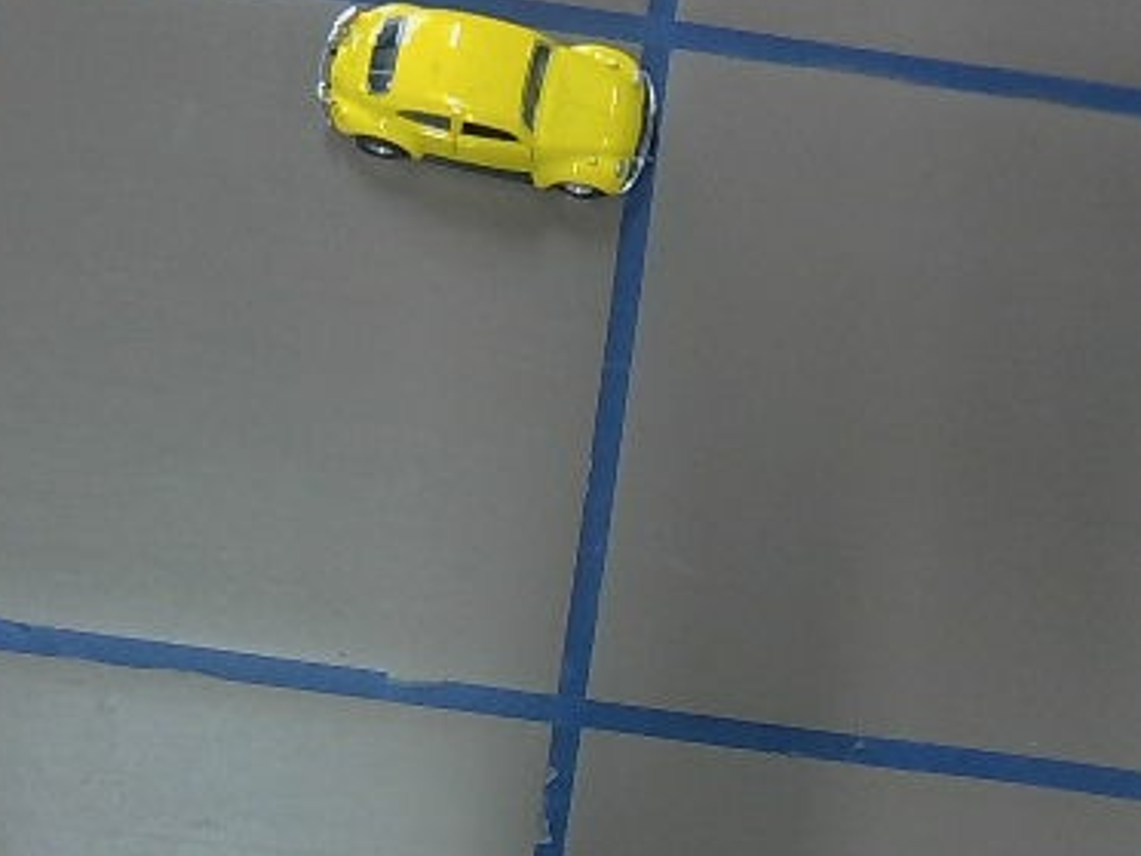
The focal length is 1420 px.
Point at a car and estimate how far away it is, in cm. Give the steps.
Pixel: (418, 81)
Edge pixels: (320, 64), (651, 129)
Span in the image = sqrt((651 - 320)^2 + (129 - 64)^2) = 337 px
Physical span: about 11.2 cm
Depth = focal length * physical span / span in the image = 1420 * 11.2 / 337 = 47.2 cm
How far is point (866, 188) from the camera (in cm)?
49.9
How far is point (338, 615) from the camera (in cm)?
49.3
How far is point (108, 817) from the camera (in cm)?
49.0
